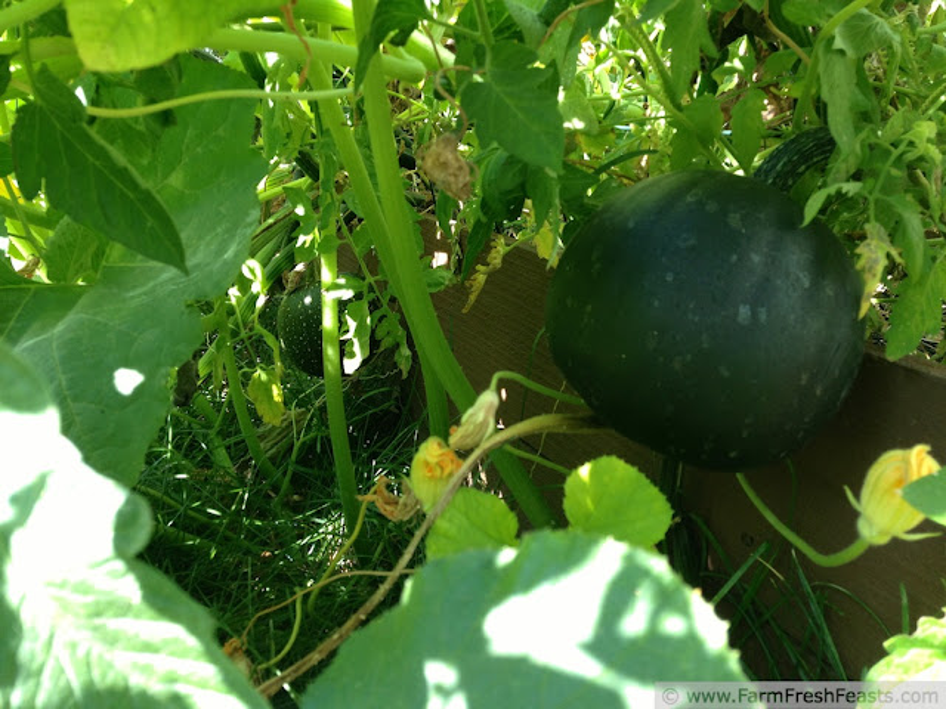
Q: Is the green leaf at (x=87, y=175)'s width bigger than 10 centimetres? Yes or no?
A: No
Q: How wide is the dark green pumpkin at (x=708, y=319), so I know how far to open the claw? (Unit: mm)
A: 213 millimetres
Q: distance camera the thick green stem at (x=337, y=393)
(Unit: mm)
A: 1280 millimetres
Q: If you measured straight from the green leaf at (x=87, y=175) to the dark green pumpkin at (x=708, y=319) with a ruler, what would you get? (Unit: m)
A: 0.405 metres
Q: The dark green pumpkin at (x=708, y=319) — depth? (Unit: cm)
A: 89.2 centimetres
